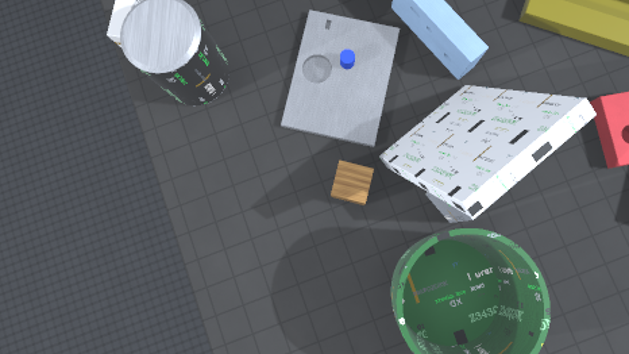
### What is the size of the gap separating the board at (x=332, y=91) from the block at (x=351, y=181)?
2.4 centimetres.

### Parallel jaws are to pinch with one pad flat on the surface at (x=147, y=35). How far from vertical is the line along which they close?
0 degrees.

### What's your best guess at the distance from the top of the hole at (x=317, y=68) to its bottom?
0.8 centimetres.

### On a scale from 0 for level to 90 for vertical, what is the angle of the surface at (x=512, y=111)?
67 degrees.

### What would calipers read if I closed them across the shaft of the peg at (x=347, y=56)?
1.4 centimetres.

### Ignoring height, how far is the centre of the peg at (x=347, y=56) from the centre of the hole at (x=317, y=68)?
3.1 centimetres.

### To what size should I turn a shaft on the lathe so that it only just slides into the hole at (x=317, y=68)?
2.9 centimetres.

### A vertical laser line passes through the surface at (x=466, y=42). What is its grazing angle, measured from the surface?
89 degrees.

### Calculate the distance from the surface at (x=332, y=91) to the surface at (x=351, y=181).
9.5 centimetres.

